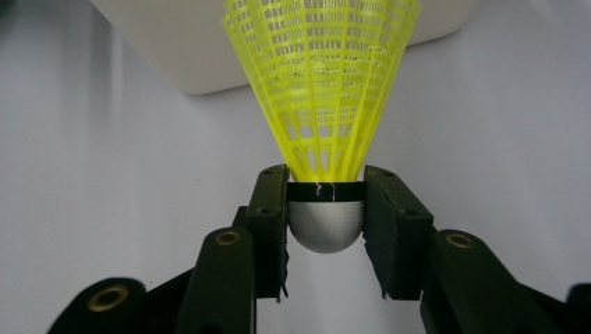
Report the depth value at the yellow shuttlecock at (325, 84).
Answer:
Somewhere near 8.4 centimetres.
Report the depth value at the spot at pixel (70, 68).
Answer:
Somewhere near 26.6 centimetres.
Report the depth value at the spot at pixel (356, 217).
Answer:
Somewhere near 9.3 centimetres.
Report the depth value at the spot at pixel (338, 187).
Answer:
Somewhere near 9.2 centimetres.
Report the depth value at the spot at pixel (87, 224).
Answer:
Somewhere near 21.4 centimetres.
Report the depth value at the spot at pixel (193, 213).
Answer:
Somewhere near 20.8 centimetres.
